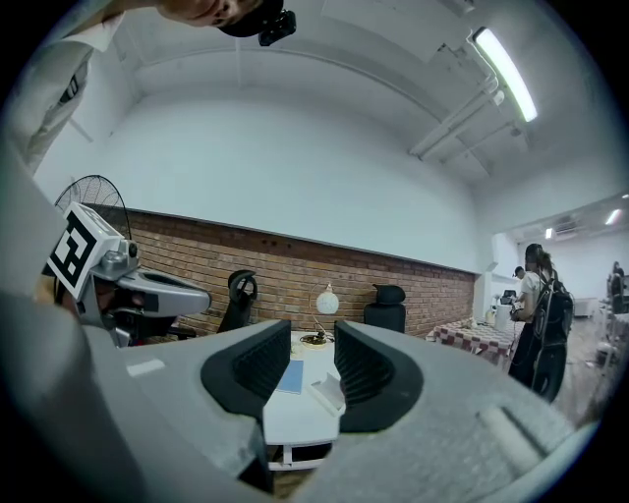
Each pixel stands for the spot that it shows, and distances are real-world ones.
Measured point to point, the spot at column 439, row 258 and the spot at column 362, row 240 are 105 cm apart.
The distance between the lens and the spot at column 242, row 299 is 66 cm.
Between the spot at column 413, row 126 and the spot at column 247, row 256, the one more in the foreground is the spot at column 247, row 256.
